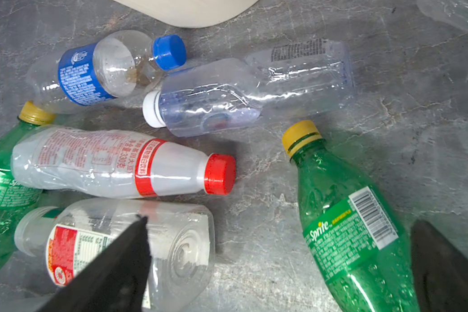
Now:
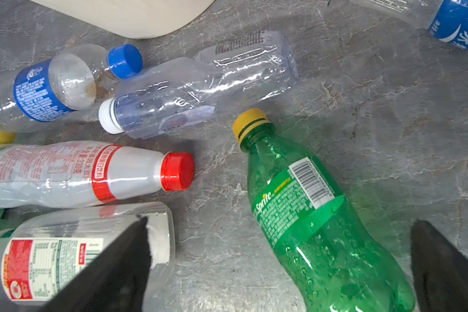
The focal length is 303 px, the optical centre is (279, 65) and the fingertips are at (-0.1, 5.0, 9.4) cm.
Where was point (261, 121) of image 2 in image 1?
[314, 136]
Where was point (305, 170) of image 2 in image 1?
[366, 202]
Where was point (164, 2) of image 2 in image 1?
out of view
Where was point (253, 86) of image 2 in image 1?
[308, 98]
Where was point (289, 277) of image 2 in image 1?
[335, 303]
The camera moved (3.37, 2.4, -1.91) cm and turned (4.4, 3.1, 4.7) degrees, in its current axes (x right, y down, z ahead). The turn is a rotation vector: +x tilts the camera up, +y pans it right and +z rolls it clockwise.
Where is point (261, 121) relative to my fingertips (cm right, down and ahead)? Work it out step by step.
Match in image 1: (314, 136)
Lens distortion: small
Corrected for the turn = (314, 136) rotated by (-4.4, -3.1, -4.7) degrees = (305, 158)
Parallax in x = 305 - 261 = 44 px
Pixels from centre = 305 - 279 = 26 px
Depth = (focal length * move right - pixels from centre * move ahead) / parallax = (303 * 3.37 - 26 * (-1.91)) / 44 = (1021.11 - (-49.66)) / 44 = 1070.77 / 44 = 24.3 cm
Right of the camera ~ -1.4 cm
Down from the camera ~ 4.2 cm
Offset = (right, down, depth) - fingertips = (-1.4, 4.2, 24.3) - (-0.1, 5.0, 9.4) = (-1.3, -0.8, 14.9) cm
Between the fingers? no
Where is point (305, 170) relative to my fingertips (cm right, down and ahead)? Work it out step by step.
Match in image 1: (366, 202)
Lens distortion: small
Corrected for the turn = (366, 202) rotated by (-4.4, -3.1, -4.7) degrees = (364, 221)
Parallax in x = 364 - 305 = 59 px
Pixels from centre = 364 - 279 = 85 px
Depth = (focal length * move right - pixels from centre * move ahead) / parallax = (303 * 3.37 - 85 * (-1.91)) / 59 = (1021.11 - (-162.35)) / 59 = 1183.46 / 59 = 20.1 cm
Right of the camera ~ 1.7 cm
Down from the camera ~ 6.5 cm
Offset = (right, down, depth) - fingertips = (1.7, 6.5, 20.1) - (-0.1, 5.0, 9.4) = (1.8, 1.5, 10.7) cm
Between the fingers? no
